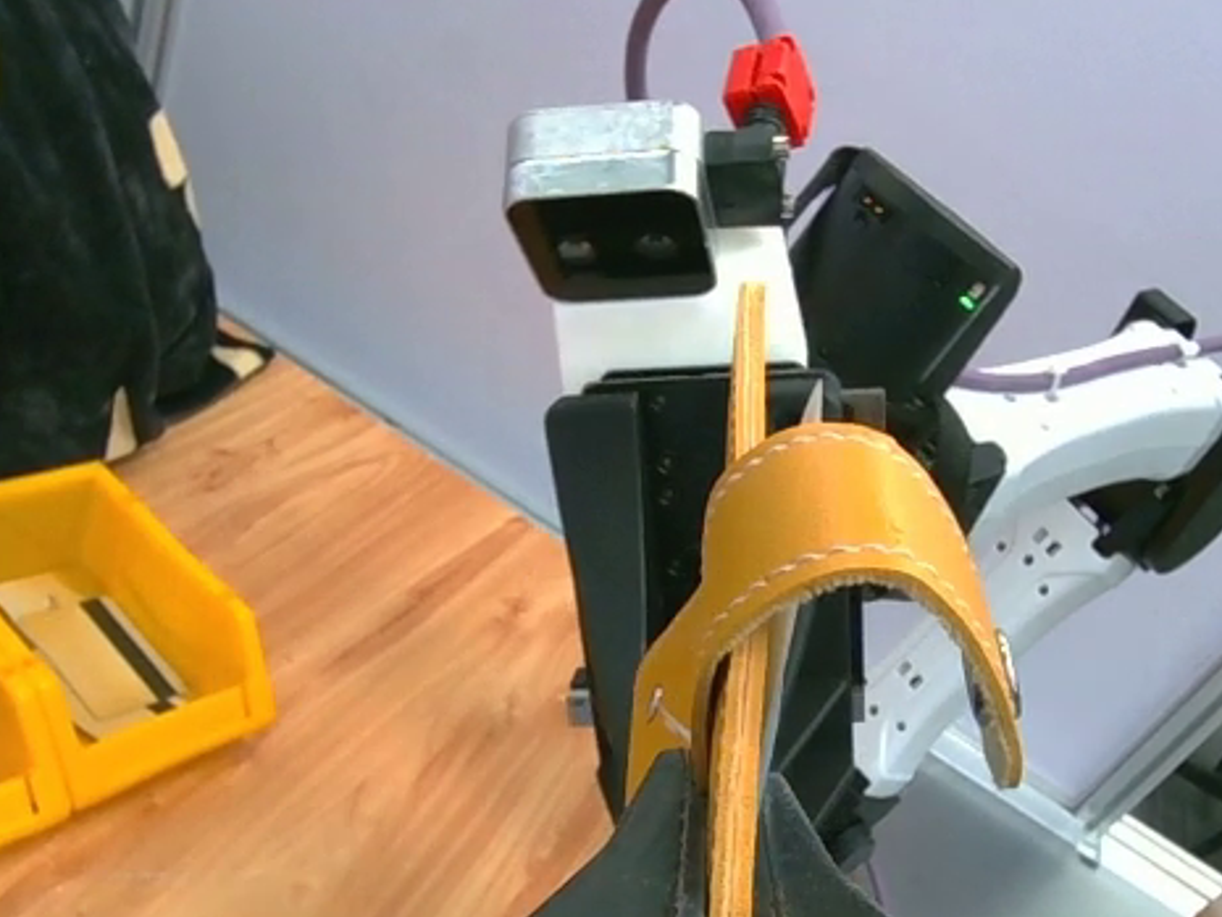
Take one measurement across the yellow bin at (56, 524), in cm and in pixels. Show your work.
Physical size ~ 18.2 cm
Opposite edges: (10, 482), (194, 754)
Apparent size = sqrt((194 - 10)**2 + (754 - 482)**2) = 328 px
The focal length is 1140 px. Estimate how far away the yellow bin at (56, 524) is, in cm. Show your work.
Distance from the camera = focal length * physical size / apparent size = 1140 * 18.2 / 328 = 63.3 cm
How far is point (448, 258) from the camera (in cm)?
94.8
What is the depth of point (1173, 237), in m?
0.763
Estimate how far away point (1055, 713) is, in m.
0.968
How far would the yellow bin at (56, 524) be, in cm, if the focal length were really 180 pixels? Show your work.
Distance from the camera = focal length * physical size / apparent size = 180 * 18.2 / 328 = 10.0 cm
